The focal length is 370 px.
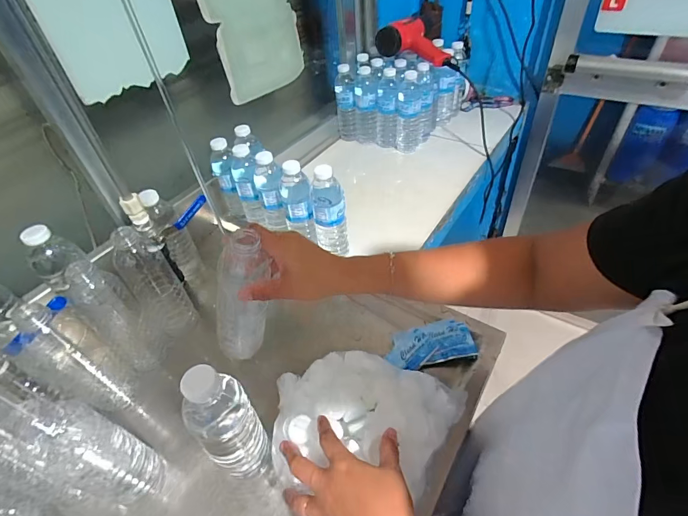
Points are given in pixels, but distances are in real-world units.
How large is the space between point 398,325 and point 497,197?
100.7 centimetres

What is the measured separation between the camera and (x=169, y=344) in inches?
22.93

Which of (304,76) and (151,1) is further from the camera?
(304,76)

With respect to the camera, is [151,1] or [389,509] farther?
[151,1]

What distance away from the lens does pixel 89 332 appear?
0.529m

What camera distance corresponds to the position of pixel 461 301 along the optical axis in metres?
0.418

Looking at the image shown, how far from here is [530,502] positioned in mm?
251

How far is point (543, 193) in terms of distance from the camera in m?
2.174

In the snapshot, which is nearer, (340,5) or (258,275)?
(258,275)

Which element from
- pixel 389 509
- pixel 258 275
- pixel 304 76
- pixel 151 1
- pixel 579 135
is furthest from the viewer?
pixel 579 135

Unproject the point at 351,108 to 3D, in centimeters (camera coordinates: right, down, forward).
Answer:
(2.0, -41.3, 100.4)

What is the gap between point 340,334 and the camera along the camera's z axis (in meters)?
0.587

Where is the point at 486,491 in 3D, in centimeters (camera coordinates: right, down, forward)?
(13.3, 21.8, 35.0)

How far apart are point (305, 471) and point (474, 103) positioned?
114.9 centimetres

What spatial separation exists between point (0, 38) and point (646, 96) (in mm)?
1318

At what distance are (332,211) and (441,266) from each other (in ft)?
0.939

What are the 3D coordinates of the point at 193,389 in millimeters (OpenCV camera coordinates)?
(-131, 114, 326)

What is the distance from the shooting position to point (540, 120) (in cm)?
114.0

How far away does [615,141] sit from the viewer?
1.931 meters

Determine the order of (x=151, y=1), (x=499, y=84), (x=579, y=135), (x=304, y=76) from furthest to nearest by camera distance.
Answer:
(x=579, y=135) > (x=499, y=84) > (x=304, y=76) > (x=151, y=1)

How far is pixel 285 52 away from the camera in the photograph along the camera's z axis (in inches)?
32.29

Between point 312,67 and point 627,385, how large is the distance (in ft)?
3.401

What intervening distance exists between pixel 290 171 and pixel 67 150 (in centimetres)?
34.5
